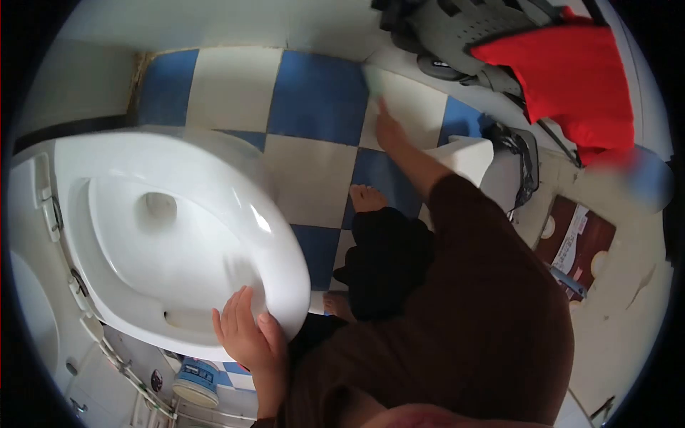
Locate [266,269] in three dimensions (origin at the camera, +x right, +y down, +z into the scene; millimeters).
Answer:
(-82, 62, 220)

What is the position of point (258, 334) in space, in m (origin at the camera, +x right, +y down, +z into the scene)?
(-0.108, 0.157, 0.234)

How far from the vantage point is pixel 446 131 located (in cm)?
59.9

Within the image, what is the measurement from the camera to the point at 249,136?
0.506 metres

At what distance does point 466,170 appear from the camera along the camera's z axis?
468mm

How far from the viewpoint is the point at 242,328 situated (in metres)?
0.233

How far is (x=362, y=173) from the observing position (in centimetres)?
61.2

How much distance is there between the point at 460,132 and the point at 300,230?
589 millimetres

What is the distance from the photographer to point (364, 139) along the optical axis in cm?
57.4

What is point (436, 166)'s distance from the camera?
378 millimetres

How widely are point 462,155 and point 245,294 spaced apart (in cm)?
52.6

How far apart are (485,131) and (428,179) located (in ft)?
1.518

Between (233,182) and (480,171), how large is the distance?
552mm

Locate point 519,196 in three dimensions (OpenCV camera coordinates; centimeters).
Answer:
(60.1, -5.0, 57.2)

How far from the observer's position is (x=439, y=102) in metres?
0.562

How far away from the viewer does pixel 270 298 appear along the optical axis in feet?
0.777

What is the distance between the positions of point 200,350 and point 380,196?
57.8 centimetres

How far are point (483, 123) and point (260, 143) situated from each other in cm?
71.8
